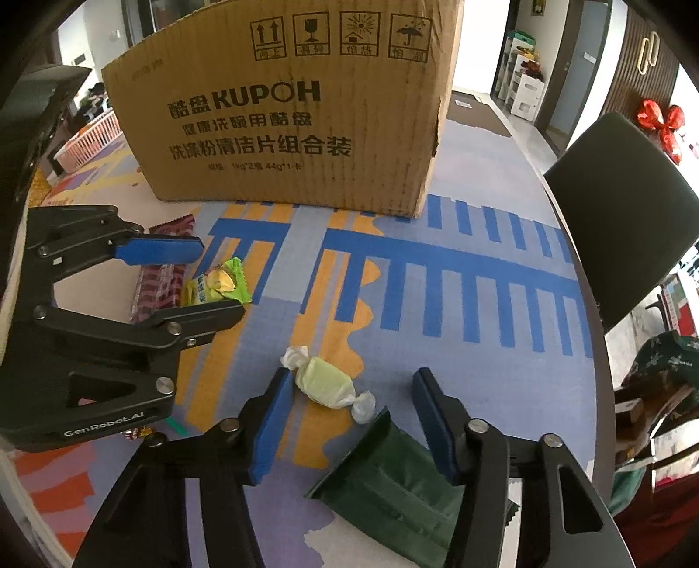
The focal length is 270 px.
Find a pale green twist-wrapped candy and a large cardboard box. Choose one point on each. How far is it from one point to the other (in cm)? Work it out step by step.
Pale green twist-wrapped candy: pixel (325, 384), depth: about 11.5 cm
Large cardboard box: pixel (296, 113), depth: about 11.5 cm
Difference in the image plane: about 13.7 cm
Depth difference = 11.5 - 11.5 = 0.0 cm
Distance = sqrt(difference in the image plane^2 + depth difference^2) = sqrt(13.7^2 + 0.0^2) = 13.7 cm
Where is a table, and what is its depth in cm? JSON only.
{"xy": [503, 306], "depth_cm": 14.5}
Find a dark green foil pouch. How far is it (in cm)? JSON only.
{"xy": [393, 485], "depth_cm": 9.2}
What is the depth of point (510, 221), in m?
0.18
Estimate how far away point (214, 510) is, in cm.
4.1
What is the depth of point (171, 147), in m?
0.14
